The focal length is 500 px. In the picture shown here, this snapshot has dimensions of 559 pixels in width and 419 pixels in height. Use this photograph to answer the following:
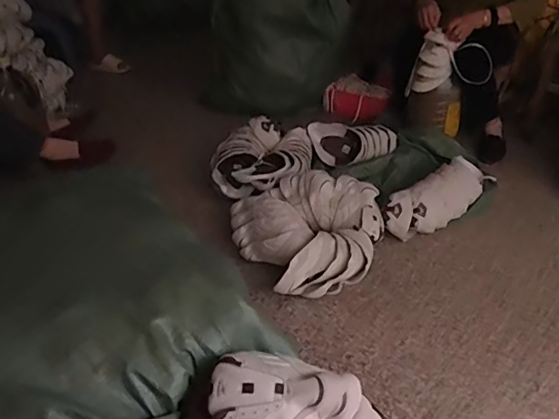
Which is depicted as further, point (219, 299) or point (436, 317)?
point (436, 317)

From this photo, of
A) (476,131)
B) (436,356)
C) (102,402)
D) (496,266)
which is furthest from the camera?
(476,131)

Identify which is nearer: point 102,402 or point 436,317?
point 102,402

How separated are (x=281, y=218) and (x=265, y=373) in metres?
0.565

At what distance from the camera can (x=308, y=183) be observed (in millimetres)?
1371

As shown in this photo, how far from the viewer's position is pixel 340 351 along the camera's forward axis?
108.4 cm

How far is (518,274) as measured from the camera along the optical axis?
4.221 feet

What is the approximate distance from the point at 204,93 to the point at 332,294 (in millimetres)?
992

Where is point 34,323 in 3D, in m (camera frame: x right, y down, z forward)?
(-0.361, 0.168, 0.748)

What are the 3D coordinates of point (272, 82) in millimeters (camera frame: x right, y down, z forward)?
(-26, -491, 1937)

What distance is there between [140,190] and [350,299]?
552 millimetres

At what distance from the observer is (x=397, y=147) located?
171.6 cm

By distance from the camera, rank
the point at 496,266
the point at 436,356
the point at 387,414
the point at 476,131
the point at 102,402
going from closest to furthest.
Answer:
1. the point at 102,402
2. the point at 387,414
3. the point at 436,356
4. the point at 496,266
5. the point at 476,131

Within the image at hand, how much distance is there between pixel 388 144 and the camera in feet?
5.611

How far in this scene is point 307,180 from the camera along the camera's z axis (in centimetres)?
138.0

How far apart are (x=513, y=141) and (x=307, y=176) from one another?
0.986 meters

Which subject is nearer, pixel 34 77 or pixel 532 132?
pixel 34 77

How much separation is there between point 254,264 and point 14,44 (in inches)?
42.07

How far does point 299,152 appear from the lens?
63.97 inches

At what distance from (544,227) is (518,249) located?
15.9 cm

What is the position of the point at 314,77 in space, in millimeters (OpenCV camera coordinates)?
(138, -520, 1979)

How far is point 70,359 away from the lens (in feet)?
2.359

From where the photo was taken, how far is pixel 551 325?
1.140 metres
